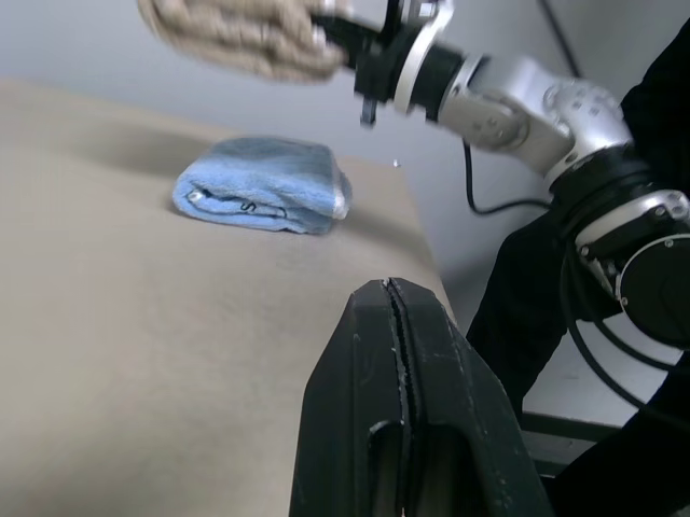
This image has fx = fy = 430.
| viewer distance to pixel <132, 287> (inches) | 11.5 |
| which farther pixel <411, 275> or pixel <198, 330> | pixel <411, 275> |
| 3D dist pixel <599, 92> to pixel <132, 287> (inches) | 13.7 |
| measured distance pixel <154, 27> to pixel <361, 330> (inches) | 12.6 |
